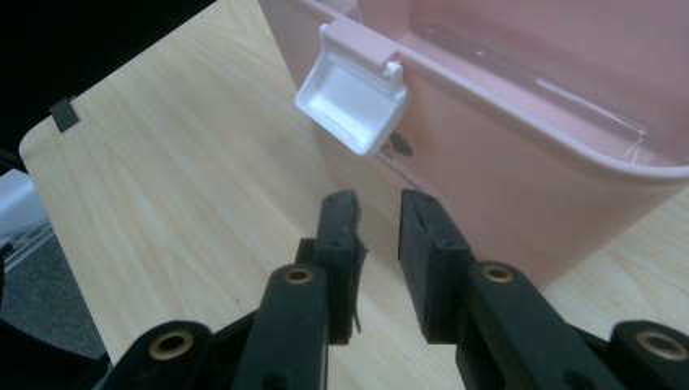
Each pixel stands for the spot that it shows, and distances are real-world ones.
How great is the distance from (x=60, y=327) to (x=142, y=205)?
96.3 centimetres

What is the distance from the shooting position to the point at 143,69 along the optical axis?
1.172 ft

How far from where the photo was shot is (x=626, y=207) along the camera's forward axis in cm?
9.8

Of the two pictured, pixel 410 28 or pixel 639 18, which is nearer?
pixel 639 18

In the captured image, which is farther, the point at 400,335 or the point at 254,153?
the point at 254,153

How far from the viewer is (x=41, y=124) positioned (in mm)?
350

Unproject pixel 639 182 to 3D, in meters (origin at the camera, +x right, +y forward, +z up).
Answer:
(0.073, 0.086, 0.003)

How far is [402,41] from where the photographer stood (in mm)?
303

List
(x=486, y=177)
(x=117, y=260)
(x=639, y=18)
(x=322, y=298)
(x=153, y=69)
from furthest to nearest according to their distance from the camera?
(x=153, y=69)
(x=117, y=260)
(x=639, y=18)
(x=486, y=177)
(x=322, y=298)

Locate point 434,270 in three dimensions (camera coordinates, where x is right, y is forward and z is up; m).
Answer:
(0.019, 0.074, -0.016)

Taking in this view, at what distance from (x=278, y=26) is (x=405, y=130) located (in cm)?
9.1

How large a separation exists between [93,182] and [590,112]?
39.1 centimetres

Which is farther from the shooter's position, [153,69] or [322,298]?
[153,69]

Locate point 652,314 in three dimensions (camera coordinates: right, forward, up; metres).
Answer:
(0.160, 0.182, -0.062)

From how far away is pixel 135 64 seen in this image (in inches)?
14.31

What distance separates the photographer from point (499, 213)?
0.144 metres

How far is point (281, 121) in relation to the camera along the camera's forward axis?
29.1 cm

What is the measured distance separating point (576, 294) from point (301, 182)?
0.604 ft

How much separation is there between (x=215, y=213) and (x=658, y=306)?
27.6 centimetres

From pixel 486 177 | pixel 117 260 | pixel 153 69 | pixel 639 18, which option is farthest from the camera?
pixel 153 69

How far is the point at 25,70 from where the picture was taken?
1.368 feet

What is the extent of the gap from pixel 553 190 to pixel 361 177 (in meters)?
0.152

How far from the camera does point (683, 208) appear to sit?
0.201 meters
